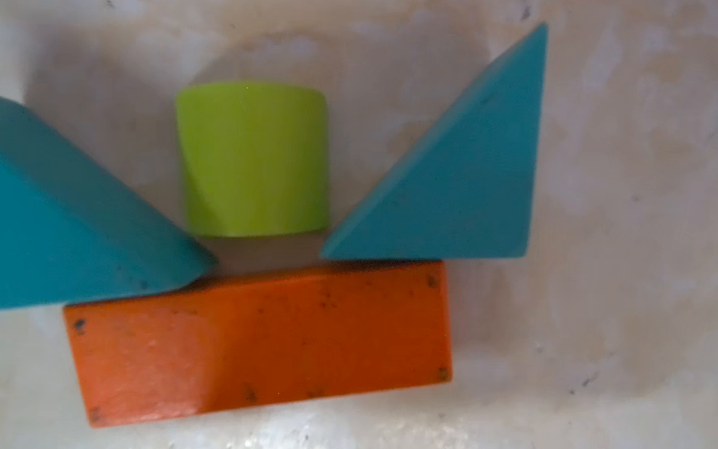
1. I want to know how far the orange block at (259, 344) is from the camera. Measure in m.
Looks like 0.096 meters.
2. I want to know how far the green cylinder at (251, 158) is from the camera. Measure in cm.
9.0 centimeters.
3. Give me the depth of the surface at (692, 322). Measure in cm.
11.9 centimeters, roughly.
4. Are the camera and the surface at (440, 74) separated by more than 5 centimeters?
Yes.
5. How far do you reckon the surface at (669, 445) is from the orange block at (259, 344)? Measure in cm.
About 12.6 centimeters, straight-line.
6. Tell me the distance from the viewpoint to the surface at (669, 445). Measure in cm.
Around 12.1 centimeters.
